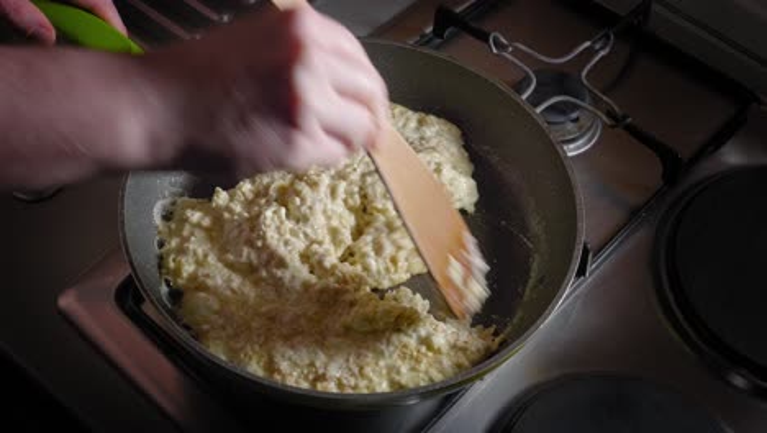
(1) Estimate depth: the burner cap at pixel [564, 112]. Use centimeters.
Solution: Approximately 76.7 cm
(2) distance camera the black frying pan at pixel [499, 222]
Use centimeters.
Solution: Approximately 74.7 cm
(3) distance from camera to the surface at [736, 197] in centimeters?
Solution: Approximately 73.8 cm
